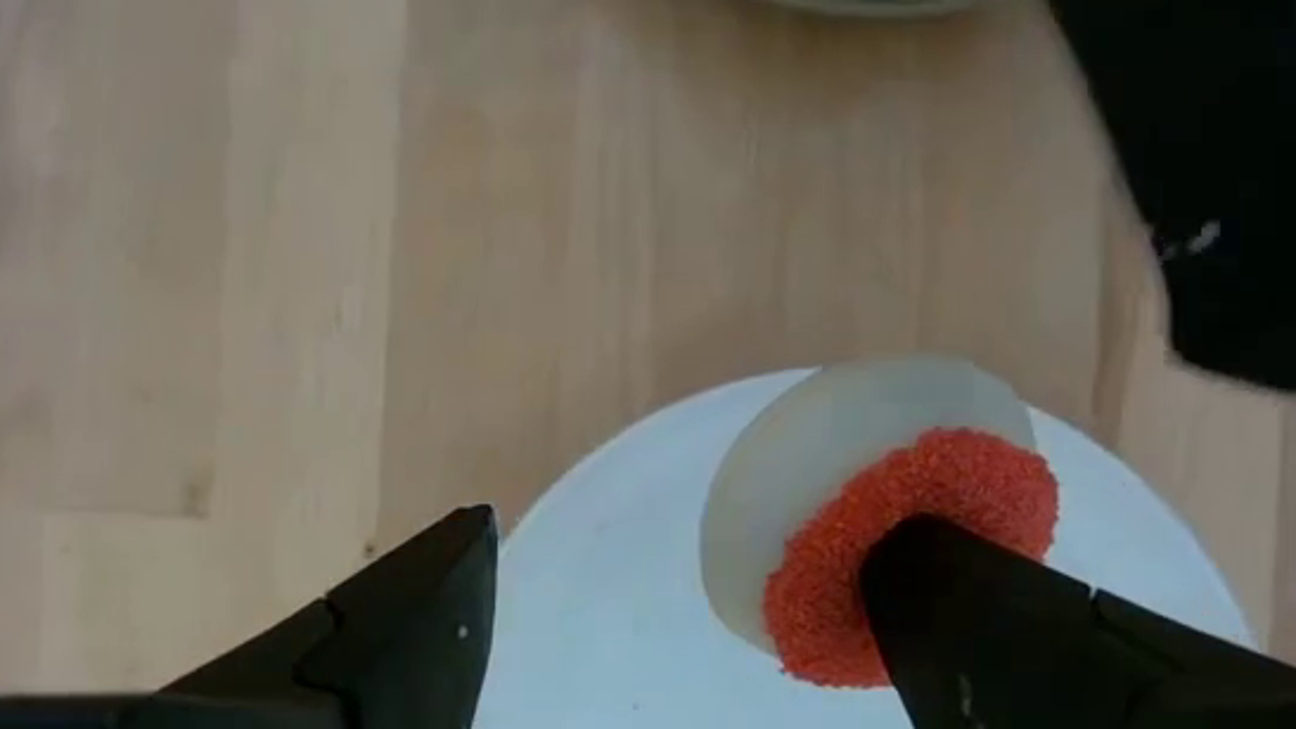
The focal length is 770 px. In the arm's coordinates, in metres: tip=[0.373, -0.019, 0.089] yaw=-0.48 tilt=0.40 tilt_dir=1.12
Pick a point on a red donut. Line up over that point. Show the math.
Red donut: at (847, 540)
Spot straight below the gripper: (646, 478)
Error right in the picture ~ 0.022 m
Error up in the picture ~ -0.002 m
Picture right, in the arm's axes = (cos(yaw), sin(yaw)) = (cos(-0.48), sin(-0.48)) = (0.887, -0.462)
Picture up, in the arm's axes = (-sin(yaw), cos(yaw)) = (0.462, 0.887)
Move = error right * picture right + error up * picture up = 0.022 * (0.887, -0.462) + (-0.002) * (0.462, 0.887) = (0.019, -0.012) m
Goal = tip + move = (0.373, -0.019) + (0.019, -0.012) = (0.392, -0.031) m
Length of the move = sqrt(0.019**2 + (-0.012)**2) = 0.022 m
Lined up before the move (within 0.02 m)? 0.022 >= 0.02, so no
